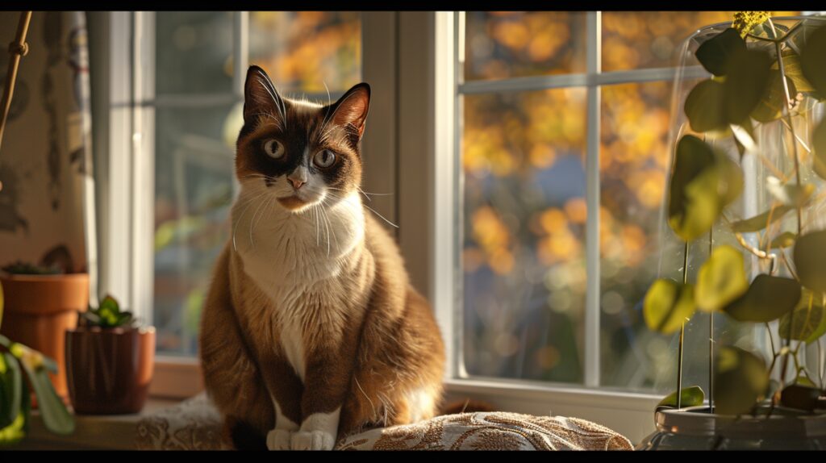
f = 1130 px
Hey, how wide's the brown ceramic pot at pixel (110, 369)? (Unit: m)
It's about 0.12 metres across.

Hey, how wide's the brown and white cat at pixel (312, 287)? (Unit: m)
It's about 0.20 metres across.

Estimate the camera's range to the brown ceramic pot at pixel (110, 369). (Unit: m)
That's 1.39 metres.

